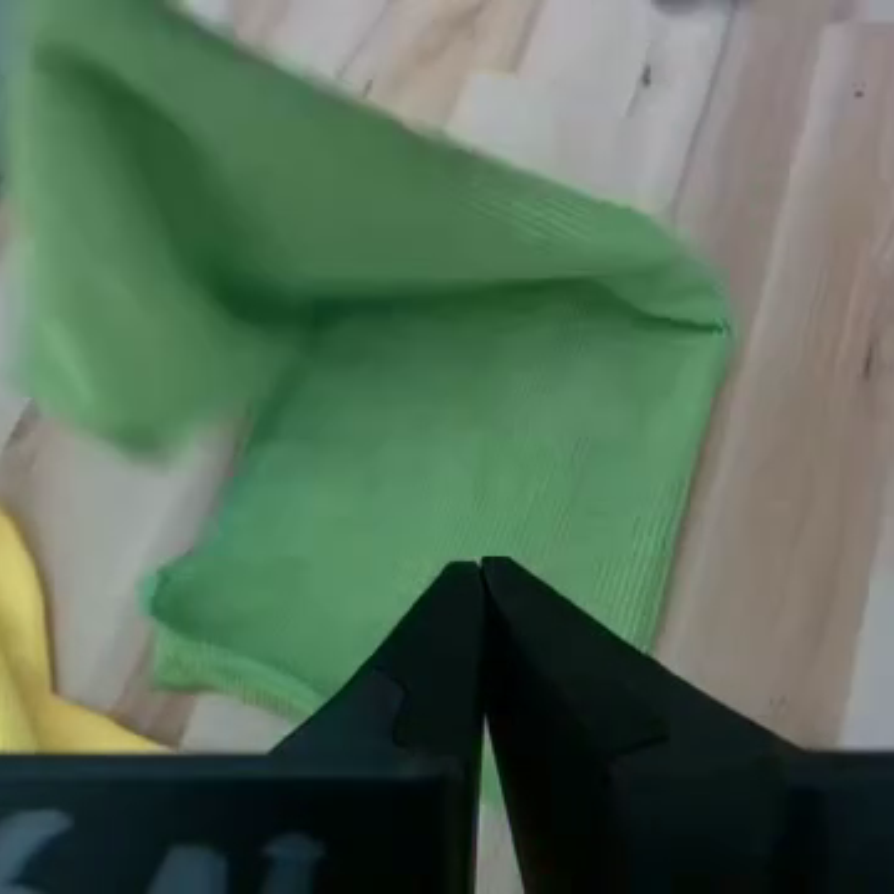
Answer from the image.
[request] What is the distance that the fingertips are from the green cloth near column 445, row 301? Answer in inches.
[reply] 7.3 inches
